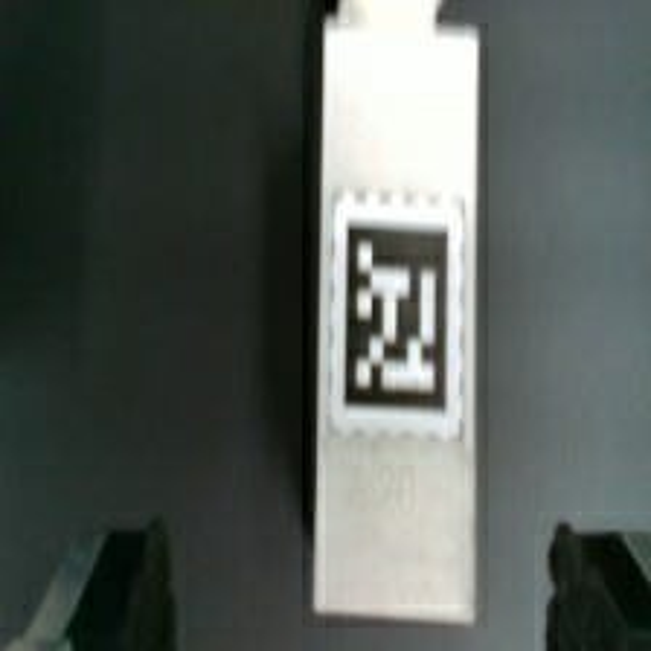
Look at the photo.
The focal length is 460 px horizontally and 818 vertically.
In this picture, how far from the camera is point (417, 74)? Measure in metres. 0.091 metres
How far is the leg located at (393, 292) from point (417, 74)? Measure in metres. 0.025 metres
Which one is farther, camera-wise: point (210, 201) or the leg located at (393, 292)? Point (210, 201)
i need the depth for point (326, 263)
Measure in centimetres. 8.9 centimetres
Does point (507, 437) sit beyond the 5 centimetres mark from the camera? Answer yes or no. Yes
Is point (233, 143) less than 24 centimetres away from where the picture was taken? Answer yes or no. Yes
